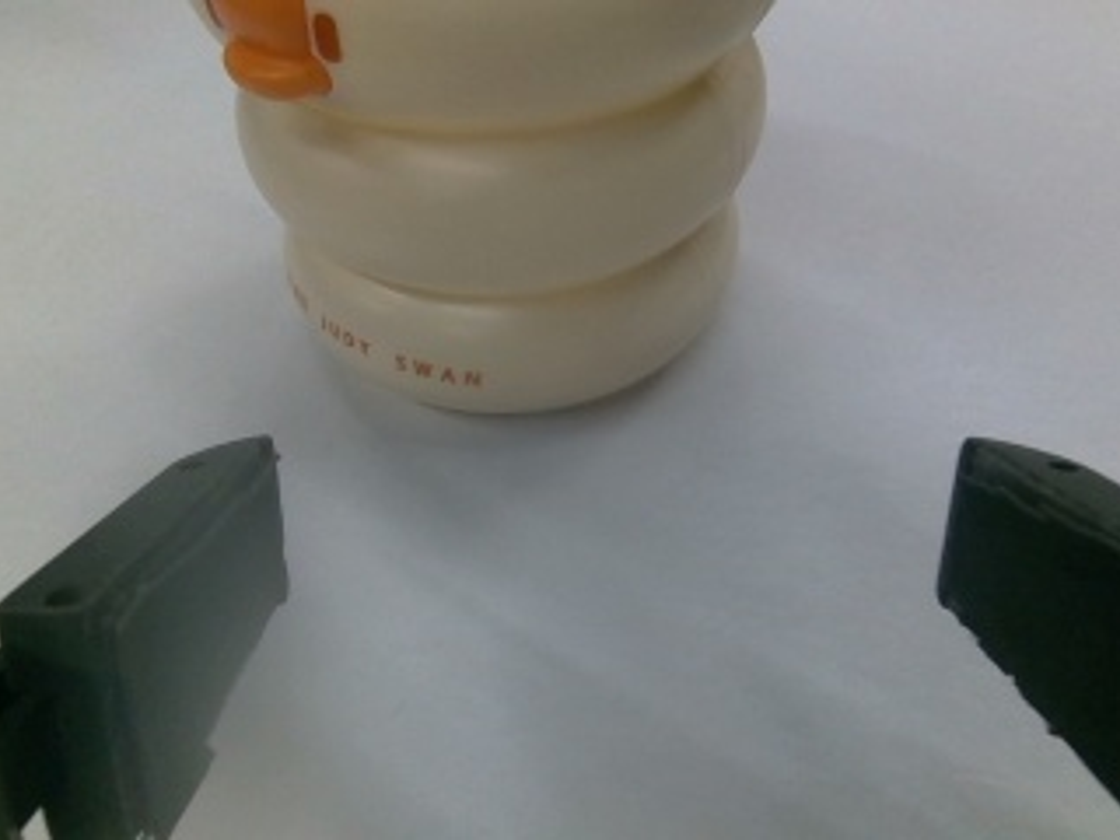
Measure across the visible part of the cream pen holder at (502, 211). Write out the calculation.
Actual span ≈ 8.4 cm
Edge pixels: (271, 206), (733, 206)
Span in pixels = 733 - 271 = 462 px
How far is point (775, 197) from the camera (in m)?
0.21
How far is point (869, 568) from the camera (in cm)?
13.7
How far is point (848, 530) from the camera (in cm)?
14.3
